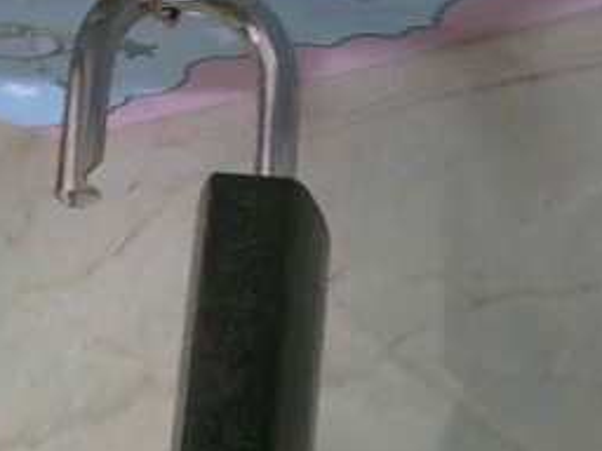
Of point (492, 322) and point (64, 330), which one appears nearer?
point (492, 322)

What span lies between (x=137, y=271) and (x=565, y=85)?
8.0 cm

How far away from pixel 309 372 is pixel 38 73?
85 mm

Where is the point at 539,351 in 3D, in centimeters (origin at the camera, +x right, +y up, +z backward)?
(2.8, -1.5, -11.4)

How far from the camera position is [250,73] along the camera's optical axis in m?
0.146

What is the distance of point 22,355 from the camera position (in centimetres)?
18.1

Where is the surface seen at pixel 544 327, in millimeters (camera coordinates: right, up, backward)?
(29, -12, -115)

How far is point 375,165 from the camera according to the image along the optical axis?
13.5cm

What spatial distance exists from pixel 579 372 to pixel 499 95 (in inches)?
1.47

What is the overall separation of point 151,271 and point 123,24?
0.223 ft

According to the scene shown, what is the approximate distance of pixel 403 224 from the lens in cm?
13.0

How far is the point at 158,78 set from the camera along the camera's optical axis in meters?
0.149

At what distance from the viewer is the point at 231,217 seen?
84mm

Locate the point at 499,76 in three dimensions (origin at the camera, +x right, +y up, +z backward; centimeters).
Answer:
(2.6, 2.0, -12.5)

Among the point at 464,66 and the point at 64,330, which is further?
the point at 64,330

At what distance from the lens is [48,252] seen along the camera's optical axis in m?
0.182

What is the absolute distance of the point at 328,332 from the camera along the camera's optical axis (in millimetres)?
134

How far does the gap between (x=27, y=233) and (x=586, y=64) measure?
117mm

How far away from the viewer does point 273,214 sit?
8.3 cm
